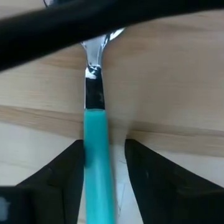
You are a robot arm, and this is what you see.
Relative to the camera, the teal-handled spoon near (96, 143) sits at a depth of eleven centimetres.
